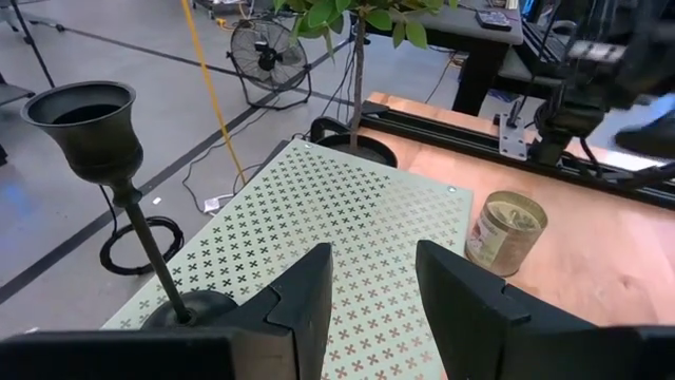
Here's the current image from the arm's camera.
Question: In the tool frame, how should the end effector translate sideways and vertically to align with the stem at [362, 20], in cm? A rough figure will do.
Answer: 1cm to the right and 10cm up.

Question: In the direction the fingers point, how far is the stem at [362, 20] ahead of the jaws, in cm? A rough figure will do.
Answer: Around 28cm.

